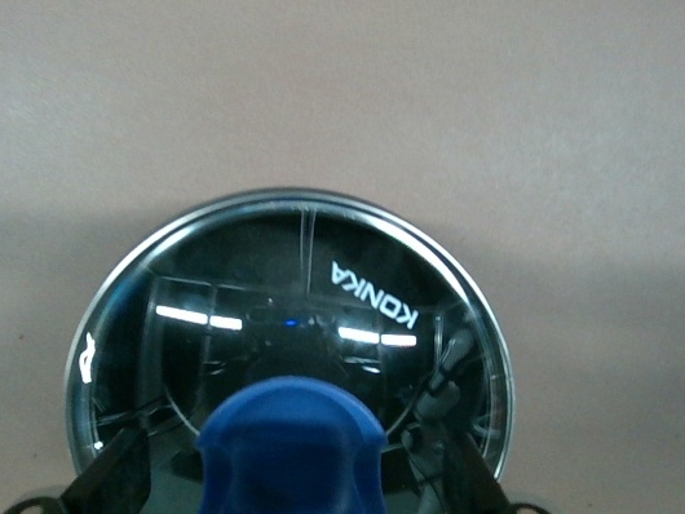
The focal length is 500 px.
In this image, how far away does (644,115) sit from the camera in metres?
0.274

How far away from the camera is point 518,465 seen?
0.292 m

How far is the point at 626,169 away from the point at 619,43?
66 mm

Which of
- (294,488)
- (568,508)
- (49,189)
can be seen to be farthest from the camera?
(568,508)

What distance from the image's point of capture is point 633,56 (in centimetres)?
27.0

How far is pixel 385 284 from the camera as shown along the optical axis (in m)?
0.188

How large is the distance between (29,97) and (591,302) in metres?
0.319

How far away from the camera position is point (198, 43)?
0.829 ft

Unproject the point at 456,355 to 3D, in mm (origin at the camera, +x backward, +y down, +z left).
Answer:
(-190, 38, -43)

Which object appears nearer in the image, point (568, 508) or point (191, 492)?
point (191, 492)

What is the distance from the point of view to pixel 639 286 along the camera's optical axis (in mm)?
285

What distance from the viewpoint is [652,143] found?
0.277 metres

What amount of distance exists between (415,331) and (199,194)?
13.9cm

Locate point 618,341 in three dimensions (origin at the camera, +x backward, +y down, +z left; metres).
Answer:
(-0.288, 0.049, -0.158)

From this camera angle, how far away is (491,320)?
0.621ft

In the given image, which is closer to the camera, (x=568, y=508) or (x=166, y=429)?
(x=166, y=429)

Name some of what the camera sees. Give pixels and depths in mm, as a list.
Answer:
- blue knob (286, 466): 143 mm

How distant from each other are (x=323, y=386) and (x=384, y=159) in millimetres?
154
